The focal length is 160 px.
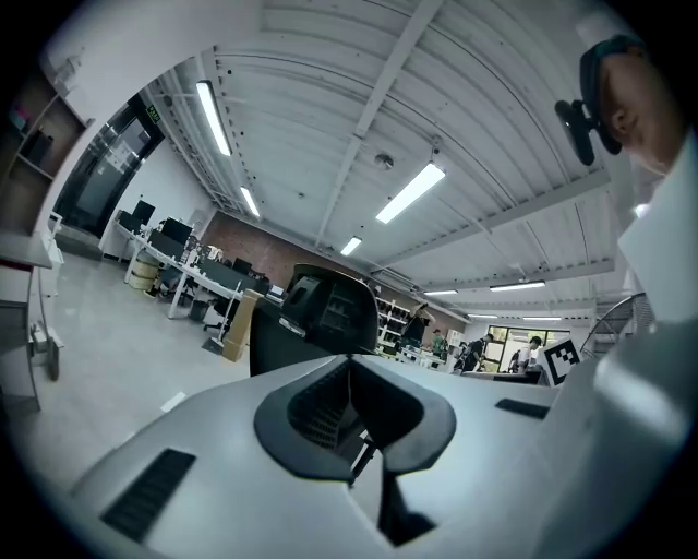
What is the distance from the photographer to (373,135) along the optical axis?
1.48 metres

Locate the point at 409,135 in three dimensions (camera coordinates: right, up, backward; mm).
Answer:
(627, 1444, -1336)

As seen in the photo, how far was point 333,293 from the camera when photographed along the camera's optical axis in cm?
38.2

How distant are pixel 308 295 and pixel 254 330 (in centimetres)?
32.5

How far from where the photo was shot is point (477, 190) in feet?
5.16

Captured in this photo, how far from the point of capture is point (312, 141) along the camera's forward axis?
69.36 inches

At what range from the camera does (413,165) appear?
1.66 metres

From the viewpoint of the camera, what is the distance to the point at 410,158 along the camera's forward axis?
1.60 meters

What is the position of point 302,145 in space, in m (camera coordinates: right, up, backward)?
(-0.630, 1.787, -1.870)

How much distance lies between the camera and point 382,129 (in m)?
1.37

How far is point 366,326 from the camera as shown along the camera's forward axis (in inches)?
15.01

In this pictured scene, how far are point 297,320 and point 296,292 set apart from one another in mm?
71

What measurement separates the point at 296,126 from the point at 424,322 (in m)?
4.06

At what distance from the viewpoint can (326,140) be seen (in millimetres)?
1701

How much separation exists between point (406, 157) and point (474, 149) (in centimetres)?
75.4

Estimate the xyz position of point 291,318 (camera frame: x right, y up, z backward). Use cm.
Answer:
(-12.4, -9.2, -34.2)
